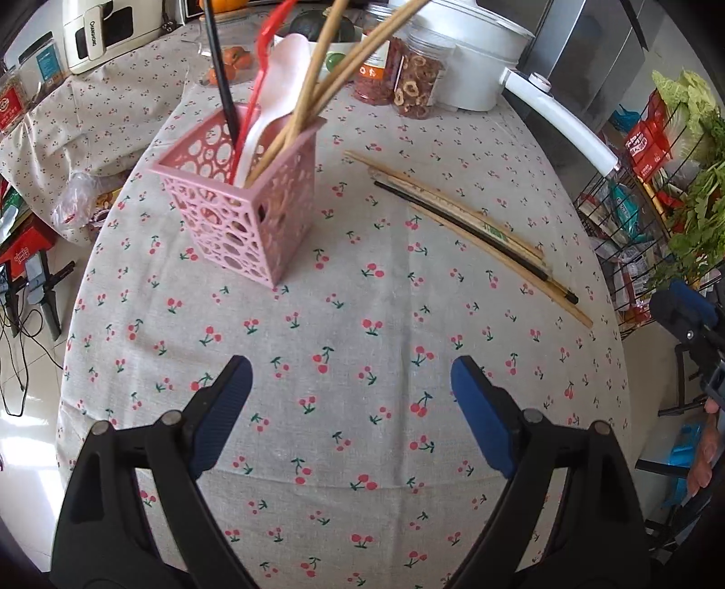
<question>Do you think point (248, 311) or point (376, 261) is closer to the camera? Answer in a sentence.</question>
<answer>Point (248, 311) sits closer.</answer>
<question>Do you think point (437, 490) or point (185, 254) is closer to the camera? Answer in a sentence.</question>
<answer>Point (437, 490) sits closer.</answer>
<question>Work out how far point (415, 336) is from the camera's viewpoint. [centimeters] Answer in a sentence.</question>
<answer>The depth is 19.5 cm.</answer>
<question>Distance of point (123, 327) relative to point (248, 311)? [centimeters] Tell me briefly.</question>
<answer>Around 11.2 cm, point to point.</answer>
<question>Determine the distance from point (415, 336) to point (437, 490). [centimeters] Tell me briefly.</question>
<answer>About 11.5 cm apart.</answer>
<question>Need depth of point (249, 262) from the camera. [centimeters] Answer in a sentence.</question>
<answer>It's roughly 17.4 cm from the lens.</answer>
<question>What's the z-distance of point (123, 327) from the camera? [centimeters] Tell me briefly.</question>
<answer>About 16.6 cm.</answer>
